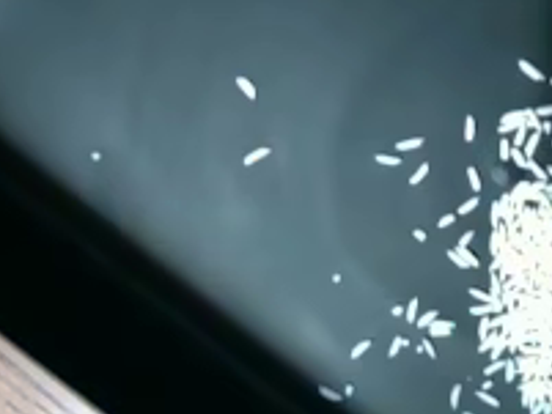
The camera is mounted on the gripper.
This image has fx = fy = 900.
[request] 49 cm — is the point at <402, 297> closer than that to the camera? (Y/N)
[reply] Y.
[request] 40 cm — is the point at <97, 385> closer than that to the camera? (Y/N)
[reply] Y.
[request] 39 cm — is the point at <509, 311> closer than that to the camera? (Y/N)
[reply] Y.
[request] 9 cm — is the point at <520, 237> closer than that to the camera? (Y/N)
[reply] N.
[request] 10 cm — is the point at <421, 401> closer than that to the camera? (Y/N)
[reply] N.
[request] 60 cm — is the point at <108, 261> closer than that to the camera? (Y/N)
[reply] Y.
